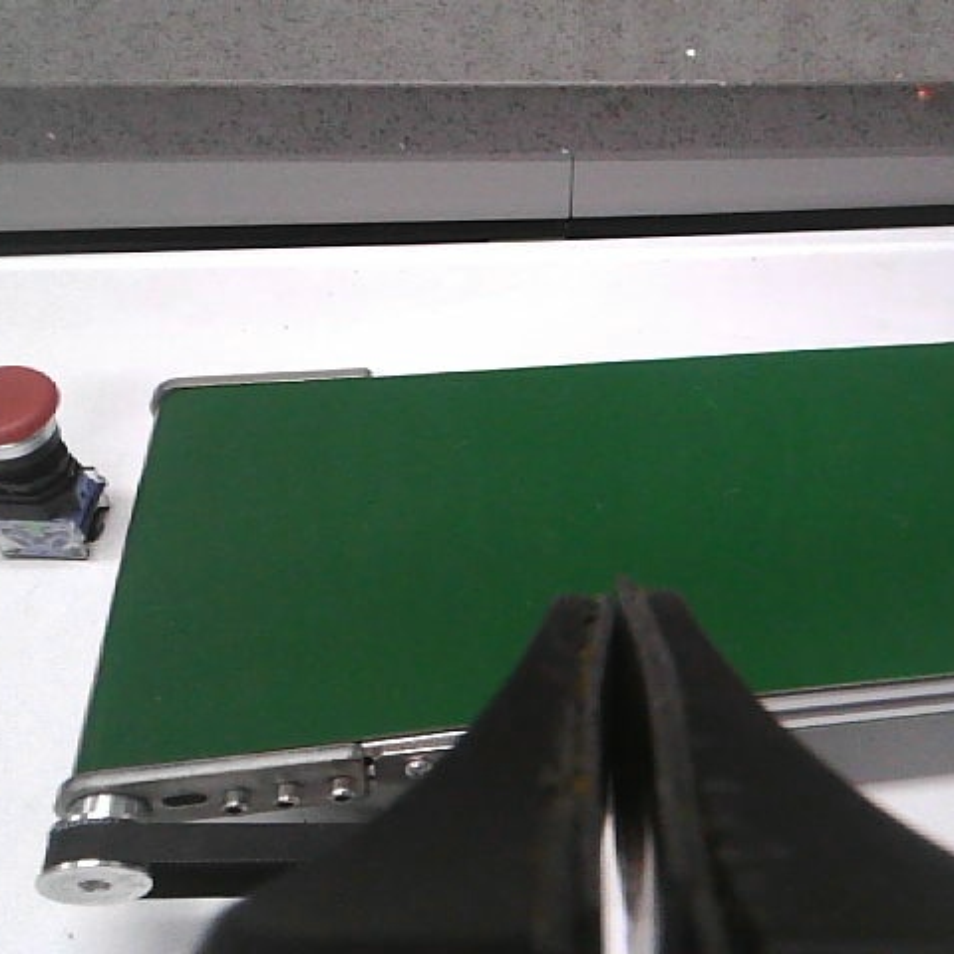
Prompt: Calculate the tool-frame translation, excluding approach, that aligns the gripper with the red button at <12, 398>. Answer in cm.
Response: Left: 20.9 centimetres and down: 3.9 centimetres

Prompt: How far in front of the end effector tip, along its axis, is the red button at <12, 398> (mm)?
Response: 241 millimetres

